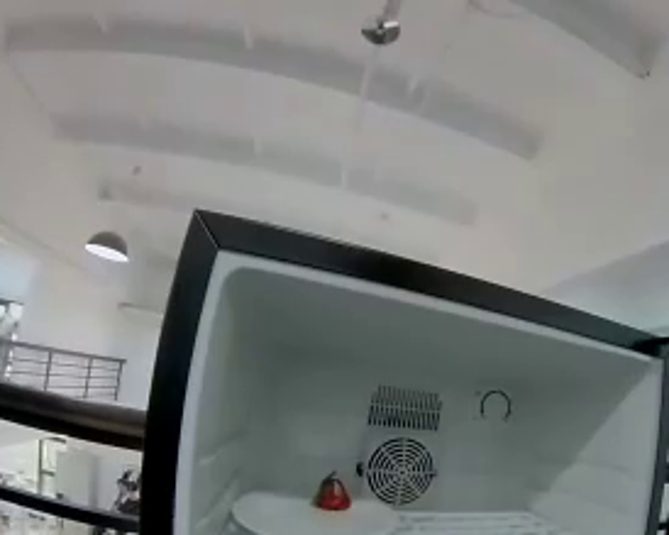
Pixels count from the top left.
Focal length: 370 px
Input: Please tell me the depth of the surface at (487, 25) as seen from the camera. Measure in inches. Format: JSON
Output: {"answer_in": 94.8}
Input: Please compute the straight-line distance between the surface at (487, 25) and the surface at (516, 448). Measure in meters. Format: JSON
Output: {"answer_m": 2.941}
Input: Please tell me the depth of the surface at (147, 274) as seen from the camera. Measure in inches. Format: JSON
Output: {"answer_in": 145.0}
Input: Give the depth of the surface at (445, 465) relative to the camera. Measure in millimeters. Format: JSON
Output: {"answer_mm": 382}
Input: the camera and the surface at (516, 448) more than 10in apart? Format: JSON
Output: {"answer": true}
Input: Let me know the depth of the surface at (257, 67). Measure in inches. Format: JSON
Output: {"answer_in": 123.4}
